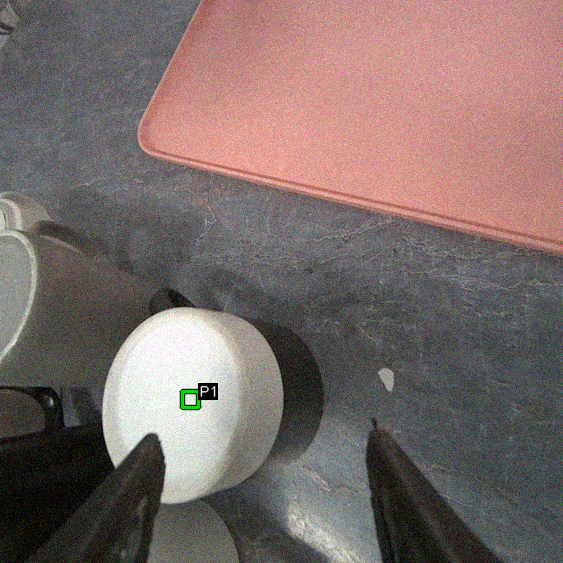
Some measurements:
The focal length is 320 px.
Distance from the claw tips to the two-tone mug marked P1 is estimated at 4.0 centimetres.
